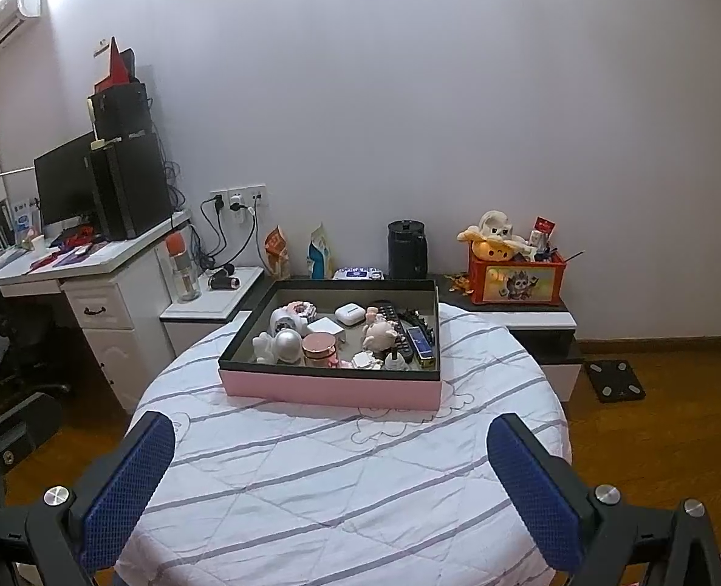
In terms of distance to the camera, between the surface at (583, 523) and the surface at (187, 288) the larger belongs to the surface at (187, 288).
The estimated depth of the surface at (563, 290) from the camera is 1.43 meters.
Between the surface at (260, 244) and the surface at (583, 523), the distance is 1.54 meters.
